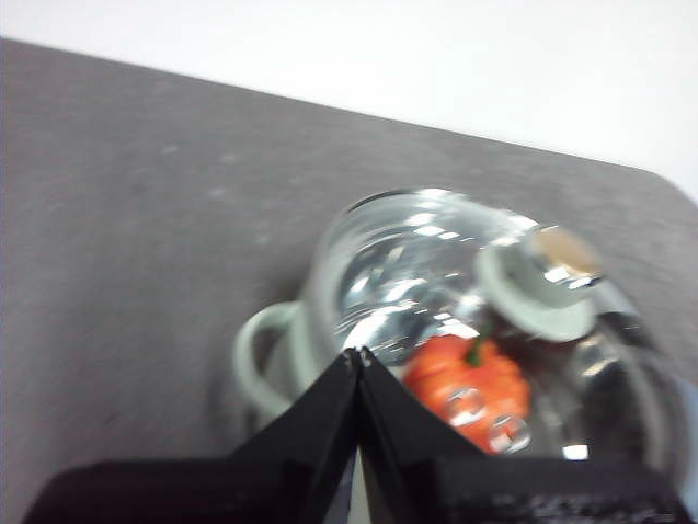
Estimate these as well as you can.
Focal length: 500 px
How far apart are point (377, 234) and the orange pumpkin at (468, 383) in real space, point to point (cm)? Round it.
I'd say 11 cm.

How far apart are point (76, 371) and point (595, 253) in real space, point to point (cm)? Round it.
I'd say 66 cm.

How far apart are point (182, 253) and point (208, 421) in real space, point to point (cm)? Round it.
I'd say 17 cm.

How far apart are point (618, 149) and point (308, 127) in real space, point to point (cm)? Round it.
I'd say 66 cm.

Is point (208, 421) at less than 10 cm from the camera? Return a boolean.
False

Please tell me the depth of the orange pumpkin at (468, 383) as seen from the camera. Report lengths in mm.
Around 298 mm.

